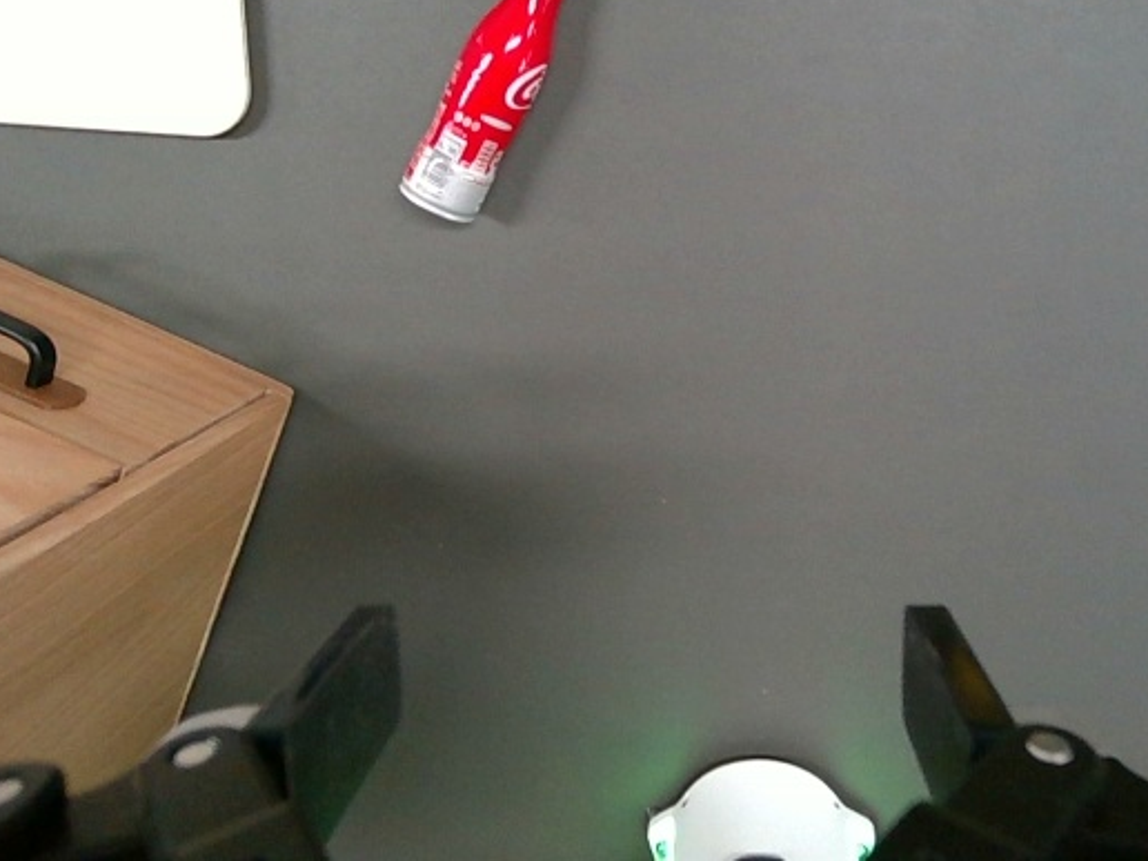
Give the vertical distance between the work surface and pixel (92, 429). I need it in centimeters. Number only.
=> 14.1
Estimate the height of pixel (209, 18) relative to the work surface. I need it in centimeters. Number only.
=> 0.0
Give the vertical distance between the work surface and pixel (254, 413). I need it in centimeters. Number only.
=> 5.1
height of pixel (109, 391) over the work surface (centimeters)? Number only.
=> 10.0
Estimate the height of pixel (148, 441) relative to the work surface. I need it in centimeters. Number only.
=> 13.0
